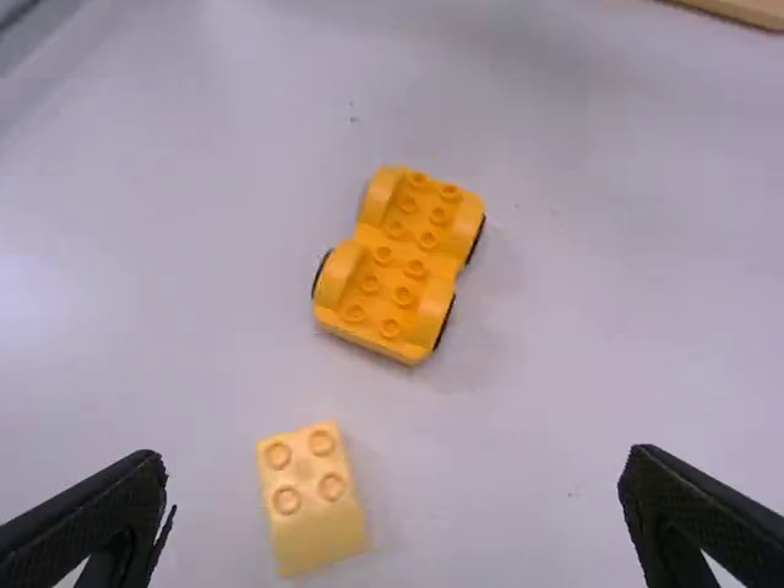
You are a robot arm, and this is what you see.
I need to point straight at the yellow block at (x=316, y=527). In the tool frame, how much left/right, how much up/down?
Move 2.8 centimeters left and 7.5 centimeters down.

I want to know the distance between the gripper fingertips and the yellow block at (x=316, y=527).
Close to 9.3 centimeters.

